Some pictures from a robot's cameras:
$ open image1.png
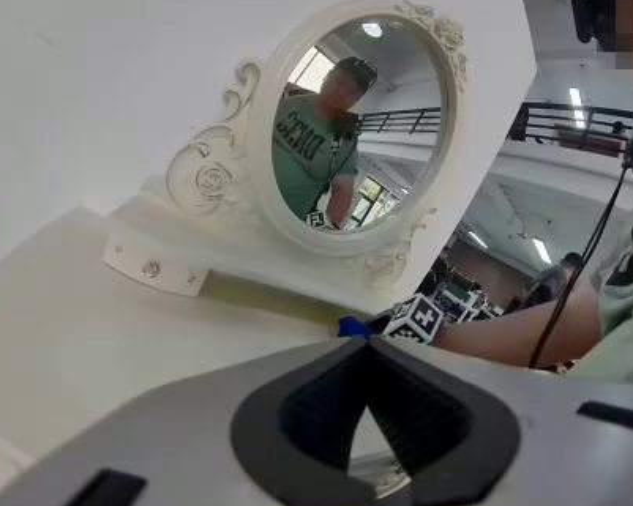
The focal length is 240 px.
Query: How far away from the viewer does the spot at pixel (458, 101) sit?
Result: approximately 50.0 centimeters
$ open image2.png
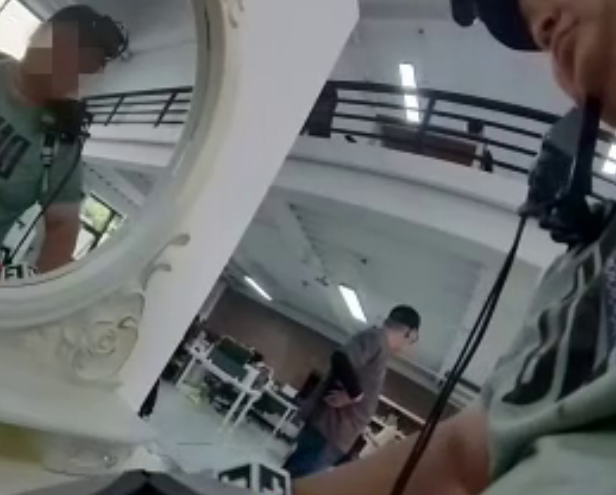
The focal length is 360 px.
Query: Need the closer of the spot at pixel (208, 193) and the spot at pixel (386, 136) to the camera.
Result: the spot at pixel (208, 193)
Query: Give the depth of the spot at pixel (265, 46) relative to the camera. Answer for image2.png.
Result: approximately 65.6 centimeters
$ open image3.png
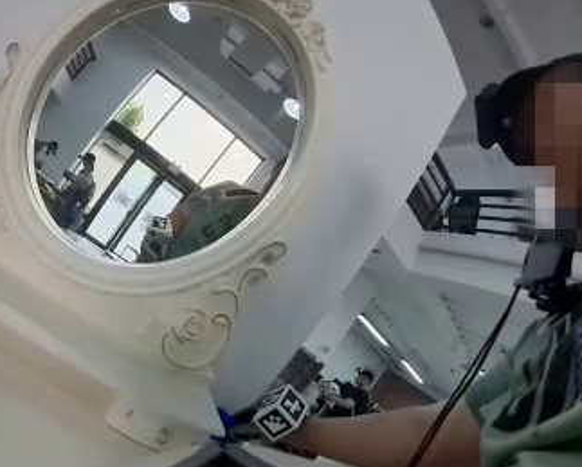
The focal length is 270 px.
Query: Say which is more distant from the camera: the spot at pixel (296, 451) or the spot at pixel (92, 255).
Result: the spot at pixel (296, 451)
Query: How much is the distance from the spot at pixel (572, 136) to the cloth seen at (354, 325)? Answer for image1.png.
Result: approximately 347.3 centimeters
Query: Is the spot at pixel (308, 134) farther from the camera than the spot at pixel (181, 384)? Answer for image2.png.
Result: no
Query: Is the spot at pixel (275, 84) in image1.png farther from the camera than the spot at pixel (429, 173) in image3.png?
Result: no
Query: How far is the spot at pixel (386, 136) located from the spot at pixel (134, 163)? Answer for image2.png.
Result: approximately 312.4 centimeters
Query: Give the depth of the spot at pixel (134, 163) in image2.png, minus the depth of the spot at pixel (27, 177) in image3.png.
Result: 18.6 centimeters
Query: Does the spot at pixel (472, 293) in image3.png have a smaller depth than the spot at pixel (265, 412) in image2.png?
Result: yes
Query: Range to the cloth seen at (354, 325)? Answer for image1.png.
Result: approximately 53.1 centimeters
